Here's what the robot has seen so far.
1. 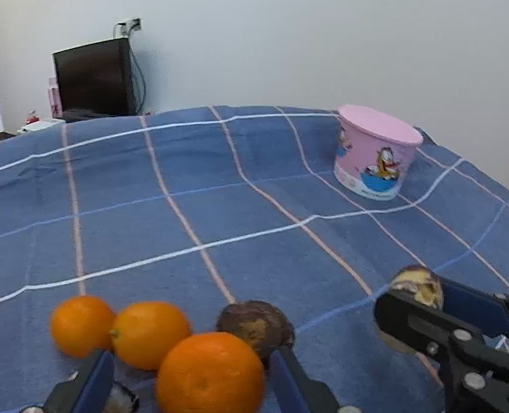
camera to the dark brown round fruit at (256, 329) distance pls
14.1 cm.
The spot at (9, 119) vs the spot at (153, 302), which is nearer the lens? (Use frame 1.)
The spot at (153, 302).
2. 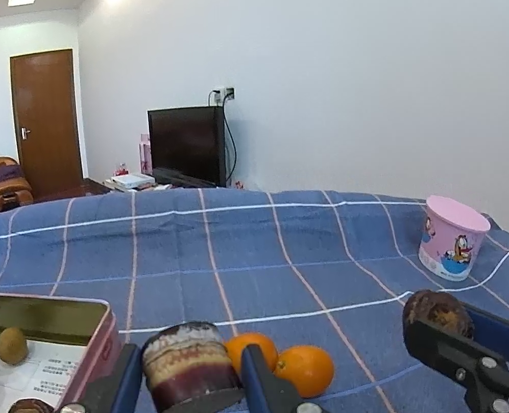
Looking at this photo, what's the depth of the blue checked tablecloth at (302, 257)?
37.7 cm.
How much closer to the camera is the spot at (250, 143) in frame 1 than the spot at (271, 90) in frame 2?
113.1 cm.
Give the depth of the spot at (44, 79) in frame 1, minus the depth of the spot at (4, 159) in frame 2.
-78.7 cm.
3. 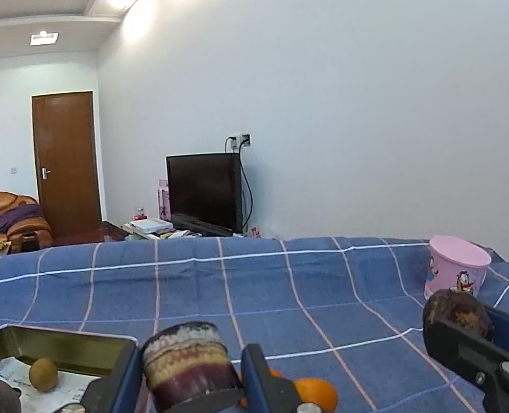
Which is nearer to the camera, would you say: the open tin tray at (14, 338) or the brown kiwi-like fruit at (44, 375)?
The brown kiwi-like fruit.
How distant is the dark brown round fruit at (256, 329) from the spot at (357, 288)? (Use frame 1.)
9.2 cm.
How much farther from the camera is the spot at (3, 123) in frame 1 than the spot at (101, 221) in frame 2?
273.0 cm.
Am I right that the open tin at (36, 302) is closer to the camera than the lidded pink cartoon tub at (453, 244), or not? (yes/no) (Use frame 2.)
Yes.
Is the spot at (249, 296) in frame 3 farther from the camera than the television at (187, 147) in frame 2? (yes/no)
No.
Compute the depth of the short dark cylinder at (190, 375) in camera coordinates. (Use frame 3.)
8.9 cm.
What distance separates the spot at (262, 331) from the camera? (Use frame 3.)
31.5 cm.
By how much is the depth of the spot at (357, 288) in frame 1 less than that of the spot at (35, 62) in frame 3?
305.4 cm.
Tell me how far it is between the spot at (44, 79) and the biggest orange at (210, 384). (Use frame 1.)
285.5 cm.
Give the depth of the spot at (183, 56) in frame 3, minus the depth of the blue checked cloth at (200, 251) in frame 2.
182.8 cm.
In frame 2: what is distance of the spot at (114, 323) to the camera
18.2 cm.
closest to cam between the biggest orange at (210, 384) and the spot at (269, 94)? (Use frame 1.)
The biggest orange at (210, 384).
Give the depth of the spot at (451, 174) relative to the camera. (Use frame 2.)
95.4 cm.
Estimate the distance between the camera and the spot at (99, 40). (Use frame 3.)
351.6 cm.
